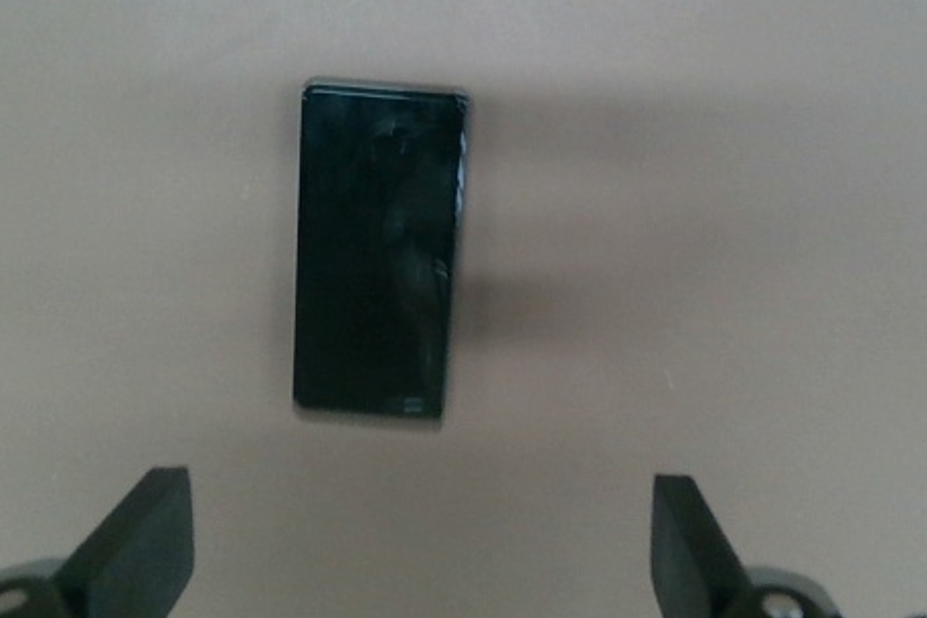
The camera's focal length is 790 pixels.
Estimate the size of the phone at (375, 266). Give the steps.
Actual size ≈ 15.4 cm
Opposite edges: (367, 412), (386, 85)
Size in pixels = sqrt((386 - 367)^2 + (412 - 85)^2) = 328 px
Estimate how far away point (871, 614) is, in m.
0.405
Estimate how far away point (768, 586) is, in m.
0.109
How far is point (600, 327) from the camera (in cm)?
36.7
